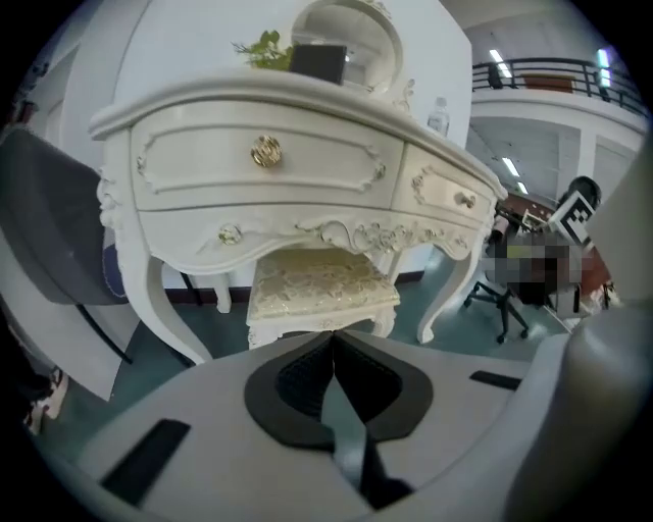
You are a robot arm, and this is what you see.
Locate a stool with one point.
(x=322, y=289)

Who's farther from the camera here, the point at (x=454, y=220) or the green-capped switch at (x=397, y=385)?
Not visible

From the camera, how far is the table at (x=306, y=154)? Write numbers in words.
One hundred forty-nine millimetres

